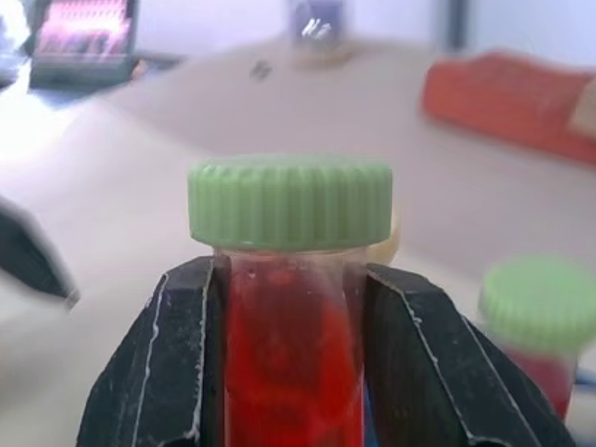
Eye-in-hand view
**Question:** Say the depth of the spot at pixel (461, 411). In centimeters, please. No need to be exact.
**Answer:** The z-distance from the camera to the spot at pixel (461, 411) is 6 cm.

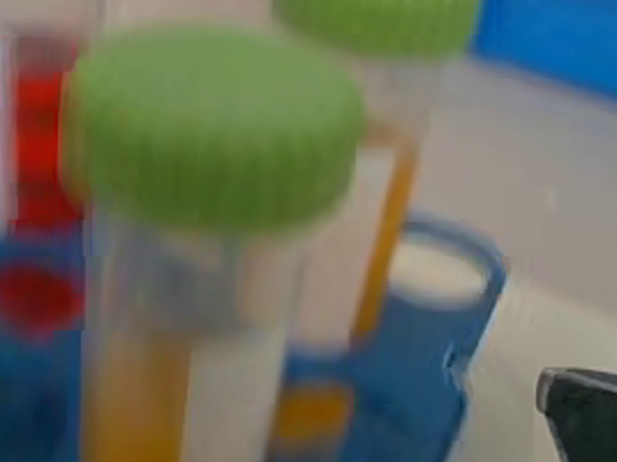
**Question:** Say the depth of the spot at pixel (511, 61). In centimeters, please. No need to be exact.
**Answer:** The z-distance from the camera to the spot at pixel (511, 61) is 42 cm.

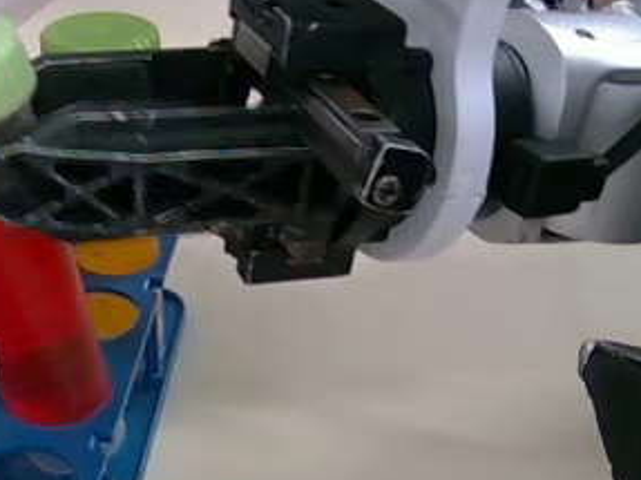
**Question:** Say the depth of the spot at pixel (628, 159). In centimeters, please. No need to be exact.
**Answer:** The z-distance from the camera to the spot at pixel (628, 159) is 22 cm.

